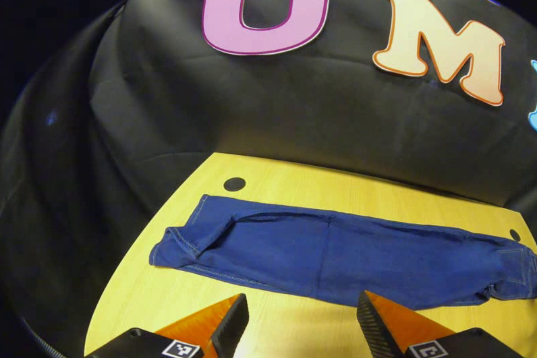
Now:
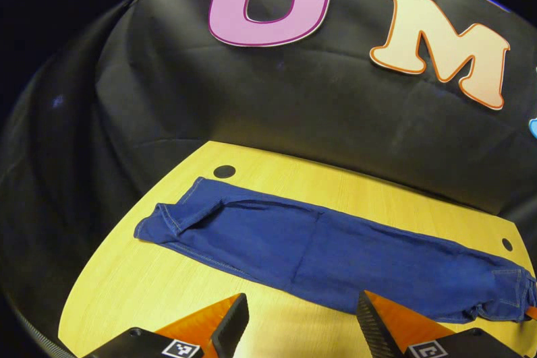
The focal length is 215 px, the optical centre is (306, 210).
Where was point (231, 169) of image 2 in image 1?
[241, 181]
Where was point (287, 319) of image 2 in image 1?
[316, 327]
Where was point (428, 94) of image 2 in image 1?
[431, 95]
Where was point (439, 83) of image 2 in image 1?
[441, 84]
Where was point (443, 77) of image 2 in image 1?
[445, 78]
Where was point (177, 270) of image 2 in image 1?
[201, 288]
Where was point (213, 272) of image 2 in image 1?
[237, 289]
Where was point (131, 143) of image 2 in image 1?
[133, 159]
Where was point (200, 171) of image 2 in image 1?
[210, 185]
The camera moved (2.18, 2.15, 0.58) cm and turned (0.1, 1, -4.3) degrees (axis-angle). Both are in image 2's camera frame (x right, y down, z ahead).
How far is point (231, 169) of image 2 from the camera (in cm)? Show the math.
Match in image 1: (241, 181)
Lens distortion: too large to triangulate
Depth by eye ≈ 50.9 cm
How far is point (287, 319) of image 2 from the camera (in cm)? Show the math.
Match in image 1: (316, 327)
Lens distortion: too large to triangulate
Depth by eye ≈ 26.9 cm
